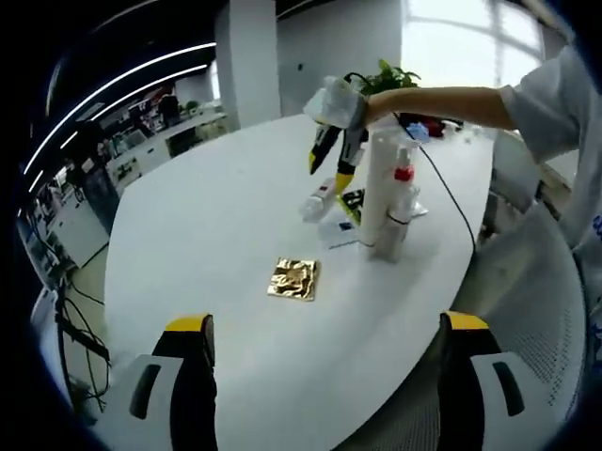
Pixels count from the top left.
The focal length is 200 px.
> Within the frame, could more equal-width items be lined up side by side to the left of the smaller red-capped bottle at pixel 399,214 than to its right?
yes
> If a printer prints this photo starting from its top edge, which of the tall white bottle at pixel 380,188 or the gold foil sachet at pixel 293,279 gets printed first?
the tall white bottle
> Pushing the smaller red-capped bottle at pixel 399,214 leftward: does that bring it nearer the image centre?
yes
